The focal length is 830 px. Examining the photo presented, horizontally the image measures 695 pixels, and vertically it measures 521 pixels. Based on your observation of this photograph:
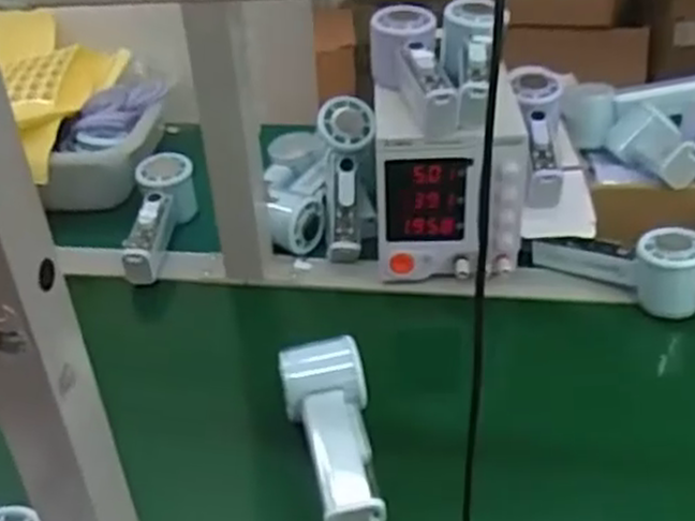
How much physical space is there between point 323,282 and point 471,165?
0.18 m

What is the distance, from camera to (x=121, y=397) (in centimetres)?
84.8

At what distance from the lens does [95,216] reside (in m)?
0.91

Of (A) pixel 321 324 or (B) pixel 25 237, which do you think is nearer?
(B) pixel 25 237

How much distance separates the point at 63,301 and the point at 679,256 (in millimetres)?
509

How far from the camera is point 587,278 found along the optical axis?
754 millimetres

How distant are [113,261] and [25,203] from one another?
423mm

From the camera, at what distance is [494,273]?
2.485ft

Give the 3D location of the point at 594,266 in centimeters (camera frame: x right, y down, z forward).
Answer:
(22.4, 0.5, 75.1)

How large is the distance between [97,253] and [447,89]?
14.00 inches

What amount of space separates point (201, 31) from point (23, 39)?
19.37 inches

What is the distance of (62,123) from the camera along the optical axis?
892 mm

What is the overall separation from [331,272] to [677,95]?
42.1 cm

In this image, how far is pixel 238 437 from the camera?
89.6 cm

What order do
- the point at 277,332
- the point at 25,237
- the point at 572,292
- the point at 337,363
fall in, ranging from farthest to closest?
the point at 277,332, the point at 572,292, the point at 337,363, the point at 25,237

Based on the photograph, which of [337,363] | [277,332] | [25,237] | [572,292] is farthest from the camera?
[277,332]

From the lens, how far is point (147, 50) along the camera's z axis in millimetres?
1106

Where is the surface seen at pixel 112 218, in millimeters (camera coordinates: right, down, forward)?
(-260, -47, 914)

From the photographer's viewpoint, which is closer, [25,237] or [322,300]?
[25,237]

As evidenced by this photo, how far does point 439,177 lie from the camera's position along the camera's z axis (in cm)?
70.9

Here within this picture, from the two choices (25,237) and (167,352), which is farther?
(167,352)

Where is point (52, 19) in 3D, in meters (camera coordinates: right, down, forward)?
(-0.375, -0.306, 1.050)

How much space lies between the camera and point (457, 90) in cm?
67.6
